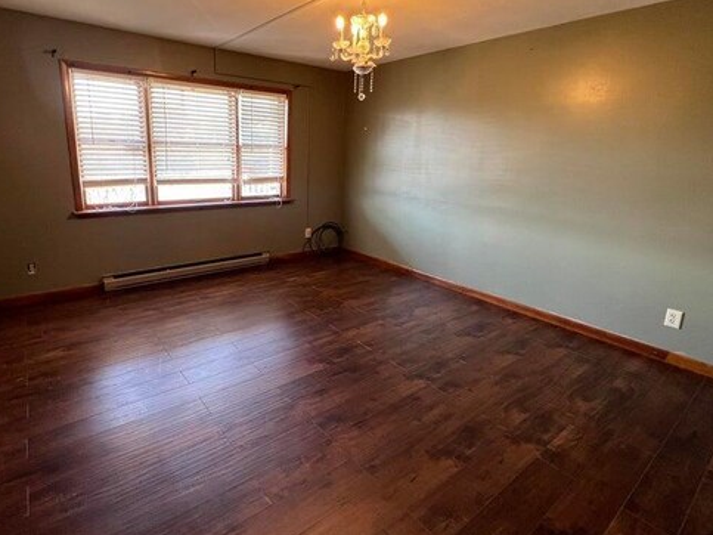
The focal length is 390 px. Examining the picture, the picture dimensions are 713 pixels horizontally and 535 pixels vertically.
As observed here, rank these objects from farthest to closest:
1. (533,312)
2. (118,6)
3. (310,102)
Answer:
(310,102) → (533,312) → (118,6)

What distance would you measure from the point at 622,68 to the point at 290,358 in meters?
3.09

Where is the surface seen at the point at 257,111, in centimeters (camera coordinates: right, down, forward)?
(-113, -177, 415)

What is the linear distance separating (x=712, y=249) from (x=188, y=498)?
334 cm

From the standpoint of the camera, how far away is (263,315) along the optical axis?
3249 millimetres

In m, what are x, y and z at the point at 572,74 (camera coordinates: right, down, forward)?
(1.65, -1.51, 3.10)

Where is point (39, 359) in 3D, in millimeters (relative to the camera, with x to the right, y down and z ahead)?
(-2069, 599, 2355)

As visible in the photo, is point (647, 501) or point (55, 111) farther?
point (55, 111)

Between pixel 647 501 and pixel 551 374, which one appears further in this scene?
pixel 551 374

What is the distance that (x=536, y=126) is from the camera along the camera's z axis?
11.0 feet

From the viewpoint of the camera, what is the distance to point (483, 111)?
144 inches

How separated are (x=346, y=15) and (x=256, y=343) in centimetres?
252

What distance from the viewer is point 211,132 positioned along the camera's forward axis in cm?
384

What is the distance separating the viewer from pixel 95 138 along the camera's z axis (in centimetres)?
312

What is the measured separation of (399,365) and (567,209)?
1931 mm

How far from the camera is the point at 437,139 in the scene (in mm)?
4047

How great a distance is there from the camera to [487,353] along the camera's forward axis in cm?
293

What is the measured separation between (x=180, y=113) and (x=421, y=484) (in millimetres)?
3639

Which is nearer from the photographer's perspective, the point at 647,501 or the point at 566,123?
the point at 647,501

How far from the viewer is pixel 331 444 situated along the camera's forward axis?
1942mm

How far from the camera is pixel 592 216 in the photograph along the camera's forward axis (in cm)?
321

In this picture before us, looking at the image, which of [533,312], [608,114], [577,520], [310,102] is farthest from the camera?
[310,102]

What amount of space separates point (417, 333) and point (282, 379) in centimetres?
120
